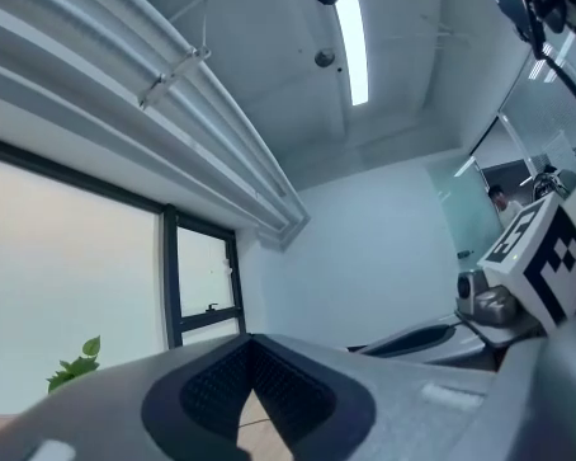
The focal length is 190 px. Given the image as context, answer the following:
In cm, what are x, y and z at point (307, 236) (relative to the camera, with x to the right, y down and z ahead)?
(28.2, 9.0, 275.6)

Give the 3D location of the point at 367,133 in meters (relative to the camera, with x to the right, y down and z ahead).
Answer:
(1.309, -1.538, 2.903)

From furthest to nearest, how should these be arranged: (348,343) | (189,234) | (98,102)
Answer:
1. (348,343)
2. (189,234)
3. (98,102)

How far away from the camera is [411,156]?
8.588 feet

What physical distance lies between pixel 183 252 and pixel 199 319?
21.66 inches

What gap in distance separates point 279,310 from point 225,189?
149.4 cm

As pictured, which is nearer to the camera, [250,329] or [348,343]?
[250,329]

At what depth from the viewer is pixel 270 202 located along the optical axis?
2.116 meters

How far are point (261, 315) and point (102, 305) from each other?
1404 mm

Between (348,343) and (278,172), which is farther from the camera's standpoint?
(348,343)

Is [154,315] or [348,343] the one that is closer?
[154,315]

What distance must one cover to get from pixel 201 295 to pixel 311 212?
6.398 ft

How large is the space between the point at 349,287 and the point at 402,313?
74.5 centimetres

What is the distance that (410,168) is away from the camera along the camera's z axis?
2584 mm

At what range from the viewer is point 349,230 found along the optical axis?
261.5 centimetres

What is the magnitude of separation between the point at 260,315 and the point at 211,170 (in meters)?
1.424

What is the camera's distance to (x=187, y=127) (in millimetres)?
891

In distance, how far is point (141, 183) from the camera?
918 millimetres

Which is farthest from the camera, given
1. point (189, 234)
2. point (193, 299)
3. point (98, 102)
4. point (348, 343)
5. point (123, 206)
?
point (348, 343)

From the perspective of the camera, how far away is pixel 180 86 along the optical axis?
0.694 metres

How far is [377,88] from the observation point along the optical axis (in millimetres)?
2288

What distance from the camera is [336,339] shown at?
228.9cm

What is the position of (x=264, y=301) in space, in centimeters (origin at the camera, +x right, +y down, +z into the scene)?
(-22.0, 71.0, 181.9)
